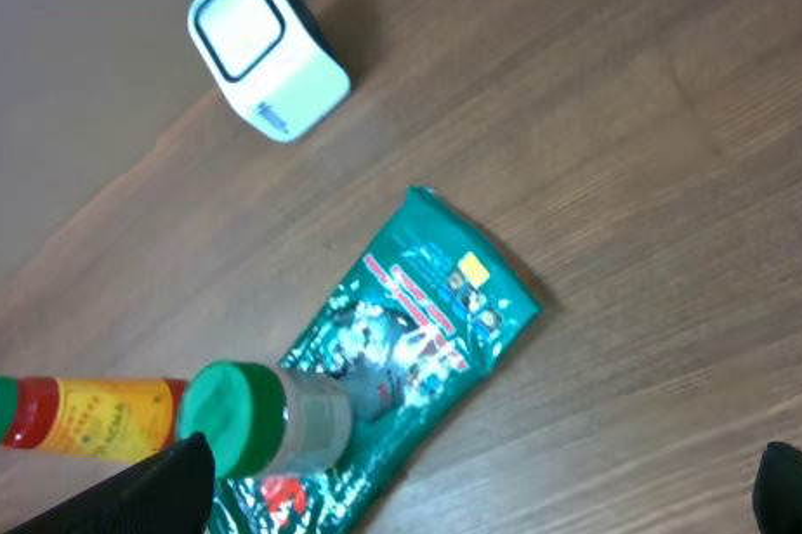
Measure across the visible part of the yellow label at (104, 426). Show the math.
Actual span: about 5.2 cm
Edge pixels: (104, 458), (105, 380)
Span in the image = sqrt((105 - 104)^2 + (458 - 380)^2) = 78 px
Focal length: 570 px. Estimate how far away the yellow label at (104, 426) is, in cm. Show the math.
Depth = focal length * actual span / span in the image = 570 * 5.2 / 78 = 38.0 cm
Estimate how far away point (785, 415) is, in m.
0.260
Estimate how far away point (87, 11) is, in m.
0.494
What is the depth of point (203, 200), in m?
0.540
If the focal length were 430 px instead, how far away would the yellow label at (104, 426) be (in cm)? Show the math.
Depth = focal length * actual span / span in the image = 430 * 5.2 / 78 = 28.7 cm
